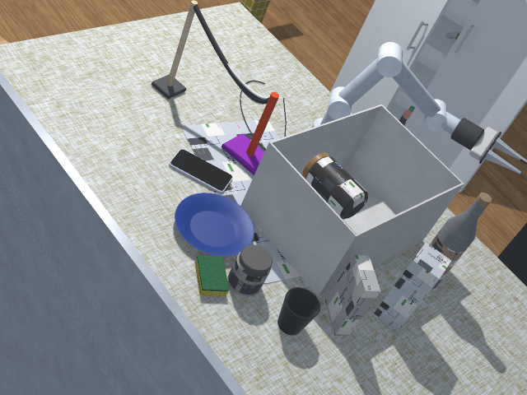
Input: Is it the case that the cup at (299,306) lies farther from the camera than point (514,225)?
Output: no
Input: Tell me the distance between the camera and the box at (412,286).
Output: 1.71m
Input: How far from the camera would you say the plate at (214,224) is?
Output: 1.83m
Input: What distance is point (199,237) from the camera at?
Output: 1.79m
